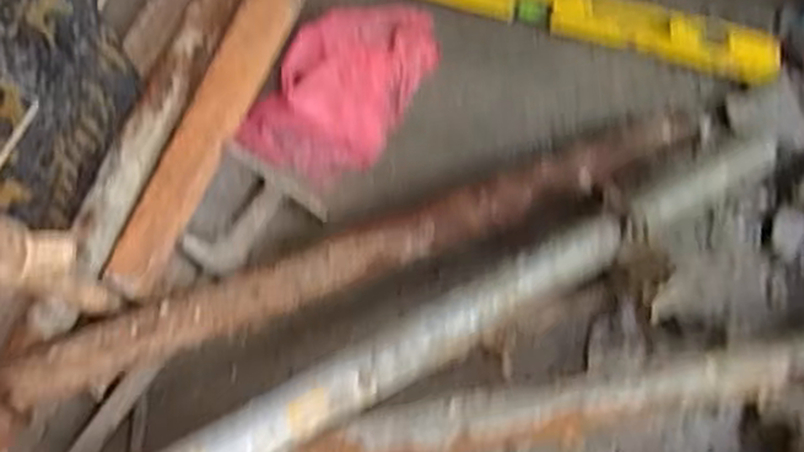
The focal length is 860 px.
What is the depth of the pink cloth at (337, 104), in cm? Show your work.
Edges: (394, 5), (292, 175)
Real size ~ 23.7 cm
Apparent size = sqrt((394 - 292)**2 + (175 - 5)**2) = 198 px
Depth = focal length * real size / apparent size = 860 * 23.7 / 198 = 102.9 cm
